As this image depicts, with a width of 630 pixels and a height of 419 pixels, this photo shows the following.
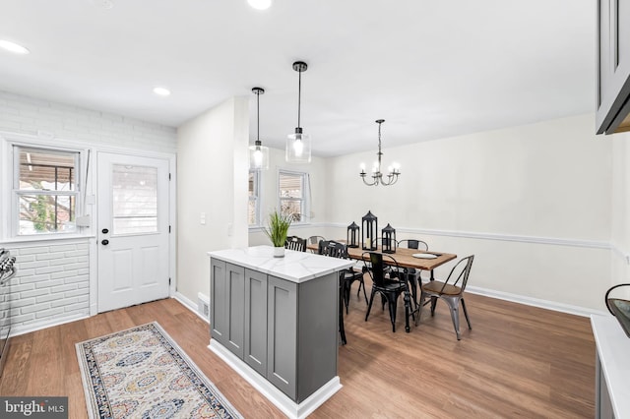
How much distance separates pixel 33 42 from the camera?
77.1 inches

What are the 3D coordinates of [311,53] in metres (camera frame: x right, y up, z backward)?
(-0.03, 1.20, -2.10)

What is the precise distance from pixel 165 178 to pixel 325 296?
3.12 metres

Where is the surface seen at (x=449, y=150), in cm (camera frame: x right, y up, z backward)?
(227, 99, -461)

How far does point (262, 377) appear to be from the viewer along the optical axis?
207 centimetres

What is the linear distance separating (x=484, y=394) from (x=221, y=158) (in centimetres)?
318

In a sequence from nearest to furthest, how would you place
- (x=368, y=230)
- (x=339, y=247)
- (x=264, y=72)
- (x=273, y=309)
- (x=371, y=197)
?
(x=273, y=309)
(x=264, y=72)
(x=339, y=247)
(x=368, y=230)
(x=371, y=197)

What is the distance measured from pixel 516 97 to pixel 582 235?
2.05m

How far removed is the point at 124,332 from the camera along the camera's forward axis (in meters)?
2.93

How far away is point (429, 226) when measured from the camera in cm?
489

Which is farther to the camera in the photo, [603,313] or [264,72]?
[603,313]

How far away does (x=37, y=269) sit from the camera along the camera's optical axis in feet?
9.98

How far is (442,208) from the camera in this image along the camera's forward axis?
15.5ft

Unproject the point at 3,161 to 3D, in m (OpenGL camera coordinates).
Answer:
(-3.22, 0.49, -2.82)

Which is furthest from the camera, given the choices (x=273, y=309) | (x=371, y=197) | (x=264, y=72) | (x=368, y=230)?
(x=371, y=197)

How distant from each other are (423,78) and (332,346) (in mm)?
2444

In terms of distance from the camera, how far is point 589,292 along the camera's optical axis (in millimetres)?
3441

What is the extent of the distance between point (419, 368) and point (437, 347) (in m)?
0.46

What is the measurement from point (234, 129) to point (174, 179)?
1.69m

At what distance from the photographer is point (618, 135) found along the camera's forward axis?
9.52 ft

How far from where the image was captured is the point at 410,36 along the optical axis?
1.89 meters

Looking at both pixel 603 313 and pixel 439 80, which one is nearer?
pixel 439 80

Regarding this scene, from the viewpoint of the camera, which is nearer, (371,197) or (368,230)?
(368,230)
